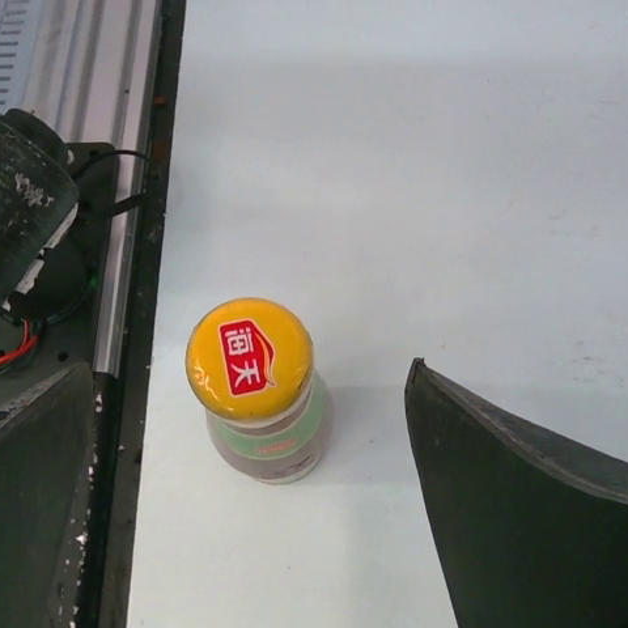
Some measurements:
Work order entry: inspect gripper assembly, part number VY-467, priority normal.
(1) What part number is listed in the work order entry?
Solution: The part number listed is VY-467.
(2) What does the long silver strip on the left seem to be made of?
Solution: Metal, probably aluminum
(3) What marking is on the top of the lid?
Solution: A red logo with white Chinese characters
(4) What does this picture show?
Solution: A small jar with a yellow lid stands on a white surface between two dark gripper fingers, with some metal and black equipment along the left side.
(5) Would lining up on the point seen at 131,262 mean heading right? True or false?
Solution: False.
